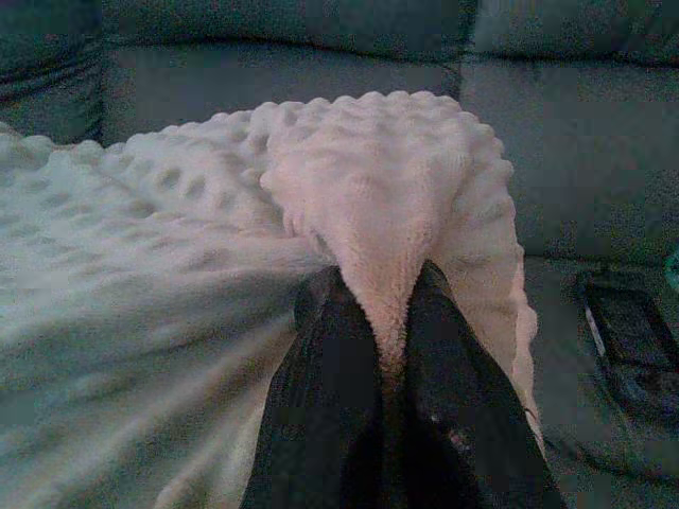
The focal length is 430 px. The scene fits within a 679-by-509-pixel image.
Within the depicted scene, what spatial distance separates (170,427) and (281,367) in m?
0.032

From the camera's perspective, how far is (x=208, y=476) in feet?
0.256

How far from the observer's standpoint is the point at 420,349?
0.064m

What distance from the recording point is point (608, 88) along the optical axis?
20.84 inches

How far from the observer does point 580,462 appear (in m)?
0.369

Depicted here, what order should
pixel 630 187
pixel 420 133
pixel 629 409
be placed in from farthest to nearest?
pixel 630 187 → pixel 629 409 → pixel 420 133

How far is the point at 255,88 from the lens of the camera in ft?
1.834

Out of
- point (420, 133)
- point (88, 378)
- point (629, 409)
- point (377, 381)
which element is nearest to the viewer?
point (377, 381)

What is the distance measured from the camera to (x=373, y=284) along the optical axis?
7.5 centimetres

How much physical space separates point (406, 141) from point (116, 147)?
0.372 feet

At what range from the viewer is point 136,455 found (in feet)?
0.258

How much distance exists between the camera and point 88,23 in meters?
0.570

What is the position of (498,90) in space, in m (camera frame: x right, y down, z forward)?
(0.202, -0.204, 0.544)

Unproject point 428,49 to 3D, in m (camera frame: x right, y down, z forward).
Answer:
(0.113, -0.259, 0.549)

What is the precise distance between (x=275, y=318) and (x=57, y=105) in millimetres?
664

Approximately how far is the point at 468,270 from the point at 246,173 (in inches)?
3.16

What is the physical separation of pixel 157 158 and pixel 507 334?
0.135 metres

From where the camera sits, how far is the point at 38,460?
7.6 cm

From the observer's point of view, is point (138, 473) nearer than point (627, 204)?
Yes

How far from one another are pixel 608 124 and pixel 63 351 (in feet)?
2.032

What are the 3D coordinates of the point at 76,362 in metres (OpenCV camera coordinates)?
(-0.051, 0.022, 0.082)

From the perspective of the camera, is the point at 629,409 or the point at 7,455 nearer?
the point at 7,455

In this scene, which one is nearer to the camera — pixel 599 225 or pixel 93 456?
pixel 93 456
